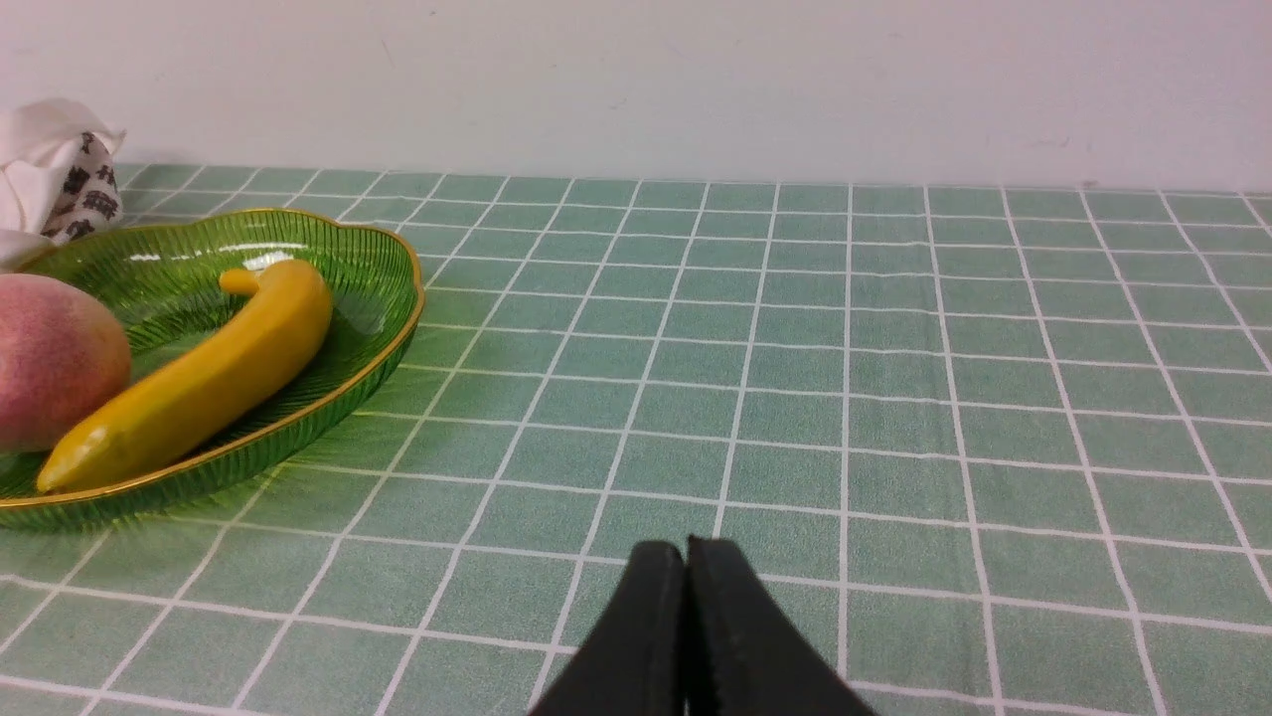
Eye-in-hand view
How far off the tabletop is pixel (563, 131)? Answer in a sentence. It's 3.5 centimetres up.
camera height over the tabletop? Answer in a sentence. The camera is at 24.1 centimetres.
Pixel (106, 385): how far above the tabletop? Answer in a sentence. Its height is 3.9 centimetres.
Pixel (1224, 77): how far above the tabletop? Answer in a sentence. It's 7.3 centimetres up.
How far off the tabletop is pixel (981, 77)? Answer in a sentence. Its height is 7.3 centimetres.
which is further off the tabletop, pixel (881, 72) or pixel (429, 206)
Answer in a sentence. Pixel (881, 72) is higher.
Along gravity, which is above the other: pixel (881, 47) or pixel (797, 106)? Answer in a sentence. It's pixel (881, 47).
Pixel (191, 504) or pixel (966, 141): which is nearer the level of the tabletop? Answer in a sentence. It's pixel (191, 504).
